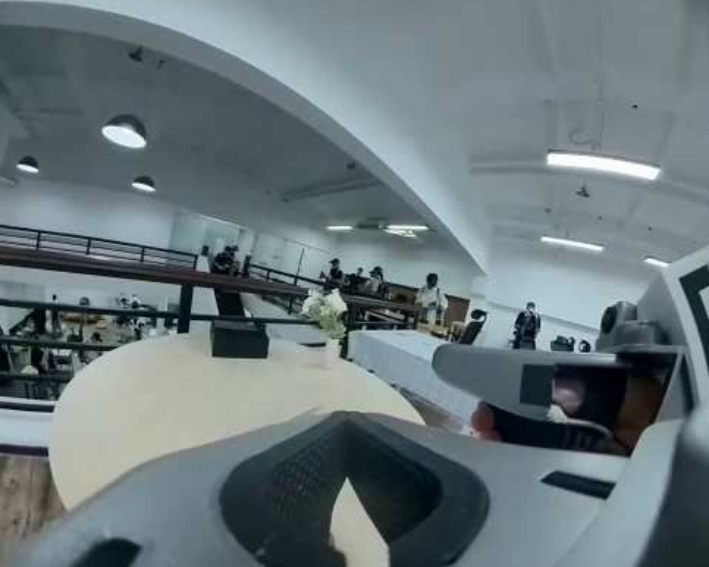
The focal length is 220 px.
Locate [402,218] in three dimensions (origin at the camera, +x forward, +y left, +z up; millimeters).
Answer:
(5766, -1280, 1740)

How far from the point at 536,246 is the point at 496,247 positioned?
95.3 centimetres

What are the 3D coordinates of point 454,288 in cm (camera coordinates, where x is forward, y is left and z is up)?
(525.8, -247.0, -10.0)

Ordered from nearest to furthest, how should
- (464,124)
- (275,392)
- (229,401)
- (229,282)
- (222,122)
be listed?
(229,401) → (275,392) → (229,282) → (464,124) → (222,122)

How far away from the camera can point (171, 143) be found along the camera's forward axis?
11.320ft

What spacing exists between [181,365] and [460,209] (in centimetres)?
355.5

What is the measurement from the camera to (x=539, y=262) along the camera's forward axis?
4366 millimetres

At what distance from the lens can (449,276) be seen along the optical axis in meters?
5.35

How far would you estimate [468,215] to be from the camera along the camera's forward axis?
3433 mm

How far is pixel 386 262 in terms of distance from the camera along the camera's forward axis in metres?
6.22

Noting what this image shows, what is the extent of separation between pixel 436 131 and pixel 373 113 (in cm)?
116.6

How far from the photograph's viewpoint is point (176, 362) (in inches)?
20.72

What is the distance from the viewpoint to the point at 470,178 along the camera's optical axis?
3252 mm

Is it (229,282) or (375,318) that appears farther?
(375,318)

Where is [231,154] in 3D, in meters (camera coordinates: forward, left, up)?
(4.051, 2.573, 2.796)

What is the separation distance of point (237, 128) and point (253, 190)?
88.35 inches

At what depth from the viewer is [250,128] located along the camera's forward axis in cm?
317.1

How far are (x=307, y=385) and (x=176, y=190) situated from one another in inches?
223.72

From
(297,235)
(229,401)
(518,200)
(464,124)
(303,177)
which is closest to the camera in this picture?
(229,401)

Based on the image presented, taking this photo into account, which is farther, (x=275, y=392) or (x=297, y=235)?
(x=297, y=235)

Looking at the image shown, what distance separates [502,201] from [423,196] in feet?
9.03

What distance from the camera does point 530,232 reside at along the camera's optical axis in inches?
170.53

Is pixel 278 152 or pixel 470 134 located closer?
pixel 470 134
